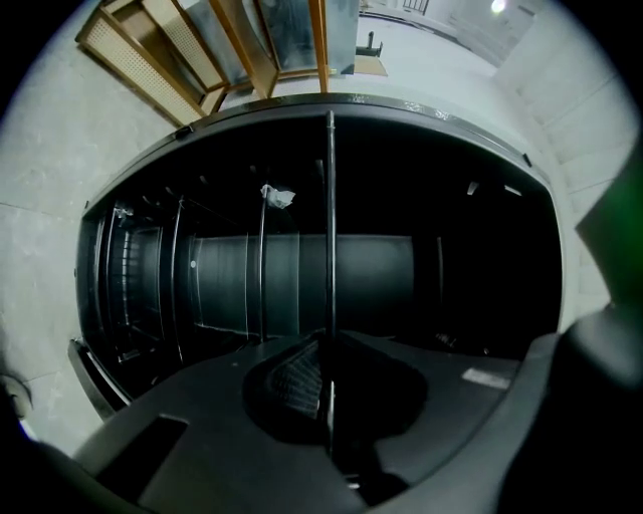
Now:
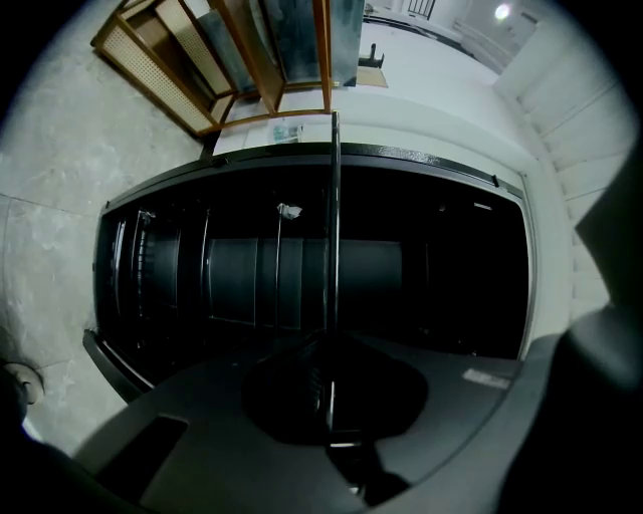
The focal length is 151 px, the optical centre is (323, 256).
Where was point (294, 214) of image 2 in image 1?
[286, 201]
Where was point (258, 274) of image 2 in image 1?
[249, 277]
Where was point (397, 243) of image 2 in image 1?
[408, 238]
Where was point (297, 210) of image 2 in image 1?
[289, 195]
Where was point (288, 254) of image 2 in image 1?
[284, 253]
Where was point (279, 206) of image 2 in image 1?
[263, 188]
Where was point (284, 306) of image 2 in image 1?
[280, 313]
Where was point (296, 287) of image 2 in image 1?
[293, 291]
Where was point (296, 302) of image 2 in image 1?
[293, 309]
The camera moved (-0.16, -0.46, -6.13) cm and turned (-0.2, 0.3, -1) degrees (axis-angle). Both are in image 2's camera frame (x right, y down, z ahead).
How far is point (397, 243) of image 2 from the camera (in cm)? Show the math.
Match in image 1: (408, 238)
Lens distortion: too large to triangulate
Estimated depth ≈ 44.1 cm
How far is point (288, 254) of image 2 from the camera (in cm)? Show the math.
Match in image 1: (284, 253)
Lens distortion: small
Corrected for the turn = (284, 253) rotated by (0.2, -0.3, 1) degrees = (283, 252)
Shift in x = 283 − 288 = -5 px, too small to triangulate
Estimated depth ≈ 44.0 cm
